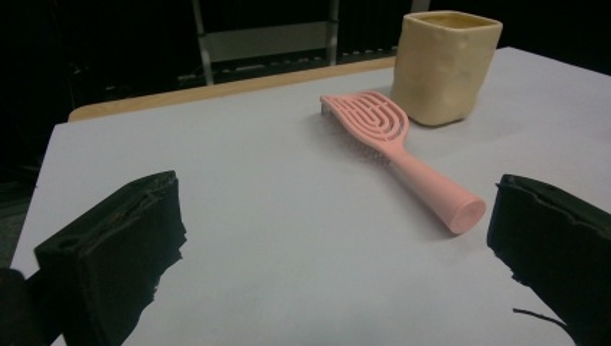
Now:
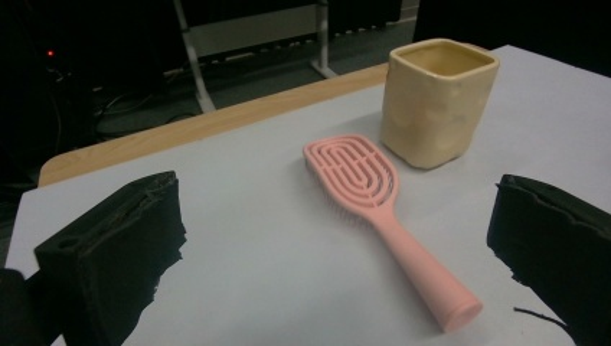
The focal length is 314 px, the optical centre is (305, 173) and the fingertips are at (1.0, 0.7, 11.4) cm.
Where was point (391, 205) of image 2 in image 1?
[401, 141]
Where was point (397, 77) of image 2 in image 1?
[410, 35]
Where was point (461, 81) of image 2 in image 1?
[468, 34]
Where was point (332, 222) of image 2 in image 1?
[345, 160]
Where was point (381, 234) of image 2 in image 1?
[391, 163]
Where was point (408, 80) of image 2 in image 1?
[421, 35]
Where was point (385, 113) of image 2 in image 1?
[396, 76]
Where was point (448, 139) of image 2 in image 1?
[455, 95]
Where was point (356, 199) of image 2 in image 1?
[370, 134]
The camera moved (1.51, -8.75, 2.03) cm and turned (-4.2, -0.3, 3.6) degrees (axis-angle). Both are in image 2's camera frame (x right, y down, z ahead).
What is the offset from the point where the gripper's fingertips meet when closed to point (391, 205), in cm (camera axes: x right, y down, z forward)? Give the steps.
In image 1: (401, 141)
Lens distortion: small
Without the rotation = (401, 141) rotated by (4.2, 0.3, -3.6) degrees = (401, 111)
Disparity in y = 111 - 205 = -94 px
Pixels from centre = 111 - 173 = -62 px
Depth = (focal length * move down - pixels from centre * move ahead) / disparity = (314 * (-8.75) - (-62) * 2.03) / (-94) = (-2747.5 - (-125.86)) / (-94) = -2621.64 / (-94) = 27.9 cm
Right of the camera = (x - centre x) * depth / focal length = (391 - 305) * 27.9 / 314 = 7.6 cm
Down from the camera = (y - centre y) * depth / focal length = (205 - 173) * 27.9 / 314 = 2.8 cm
Offset = (right, down, depth) - fingertips = (7.6, 2.8, 27.9) - (1.0, 0.7, 11.4) = (6.6, 2.1, 16.5) cm
Between the fingers? no
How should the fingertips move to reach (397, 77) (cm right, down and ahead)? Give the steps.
In image 1: (410, 35)
Lens distortion: small
Without the rotation = (410, 35) rotated by (4.2, 0.3, -3.6) degrees = (406, 0)
Disparity in y = 0 - 77 = -77 px
Pixels from centre = 0 - 173 = -173 px
Depth = (focal length * move down - pixels from centre * move ahead) / disparity = (314 * (-8.75) - (-173) * 2.03) / (-77) = (-2747.5 - (-351.19)) / (-77) = -2396.31 / (-77) = 31.1 cm
Right of the camera = (x - centre x) * depth / focal length = (397 - 305) * 31.1 / 314 = 9.1 cm
Down from the camera = (y - centre y) * depth / focal length = (77 - 173) * 31.1 / 314 = -9.5 cm
Offset = (right, down, depth) - fingertips = (9.1, -9.5, 31.1) - (1.0, 0.7, 11.4) = (8.1, -10.2, 19.7) cm
Between the fingers? no
